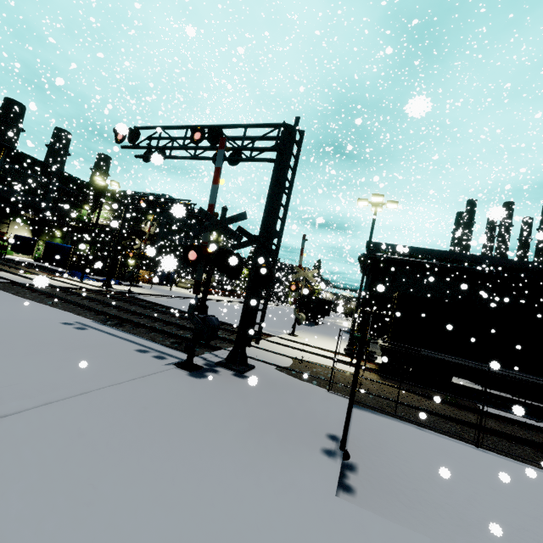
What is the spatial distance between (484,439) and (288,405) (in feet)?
19.0

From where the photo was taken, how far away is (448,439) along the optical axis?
297 inches

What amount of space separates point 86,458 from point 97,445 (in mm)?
322

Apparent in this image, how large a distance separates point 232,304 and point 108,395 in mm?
34978

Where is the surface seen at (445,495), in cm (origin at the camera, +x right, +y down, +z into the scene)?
(334, 430, 521)

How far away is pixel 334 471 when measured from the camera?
470 centimetres

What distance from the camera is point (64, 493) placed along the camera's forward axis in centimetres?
317

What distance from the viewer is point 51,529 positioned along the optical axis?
273cm

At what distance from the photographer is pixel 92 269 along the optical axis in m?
37.7

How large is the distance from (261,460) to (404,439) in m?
4.49

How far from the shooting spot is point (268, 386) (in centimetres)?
819

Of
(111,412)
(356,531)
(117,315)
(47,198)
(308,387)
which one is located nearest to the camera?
(356,531)

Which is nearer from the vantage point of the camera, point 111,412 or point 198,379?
point 111,412

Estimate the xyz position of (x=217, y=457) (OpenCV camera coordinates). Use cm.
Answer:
(-87, 300, 438)

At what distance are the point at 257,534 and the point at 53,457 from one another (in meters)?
2.88

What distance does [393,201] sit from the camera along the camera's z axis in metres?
16.8

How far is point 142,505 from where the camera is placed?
10.6ft

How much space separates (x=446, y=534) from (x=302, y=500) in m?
2.63

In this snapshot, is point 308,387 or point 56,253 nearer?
point 308,387

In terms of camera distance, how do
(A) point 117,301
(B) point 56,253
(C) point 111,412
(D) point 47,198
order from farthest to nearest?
1. (D) point 47,198
2. (B) point 56,253
3. (A) point 117,301
4. (C) point 111,412

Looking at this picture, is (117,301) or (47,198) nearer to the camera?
(117,301)

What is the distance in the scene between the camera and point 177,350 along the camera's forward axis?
10781mm

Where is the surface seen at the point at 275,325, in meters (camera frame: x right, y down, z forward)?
(0.37, 5.15, 25.97)
